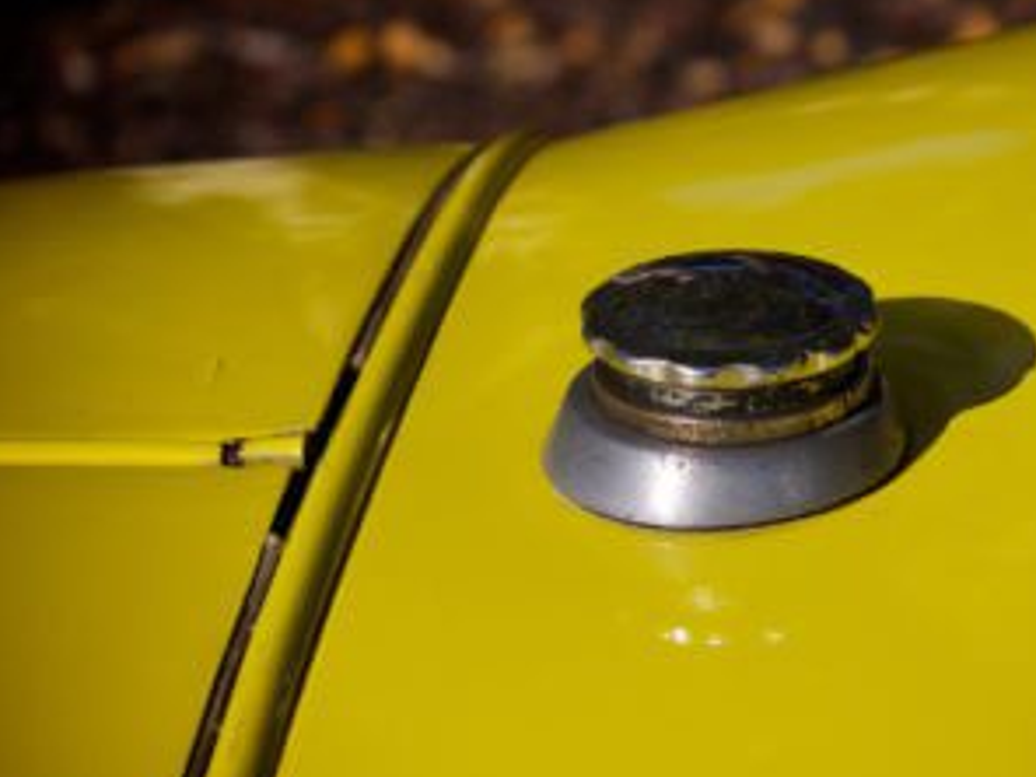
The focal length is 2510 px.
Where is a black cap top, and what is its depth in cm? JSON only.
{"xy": [729, 320], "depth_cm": 56.2}
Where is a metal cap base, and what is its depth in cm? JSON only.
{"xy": [715, 470], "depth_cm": 55.7}
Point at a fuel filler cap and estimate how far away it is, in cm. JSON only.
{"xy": [726, 393], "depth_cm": 54.7}
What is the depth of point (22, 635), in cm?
55.9
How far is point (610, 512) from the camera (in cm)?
56.5
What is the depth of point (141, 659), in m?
0.548
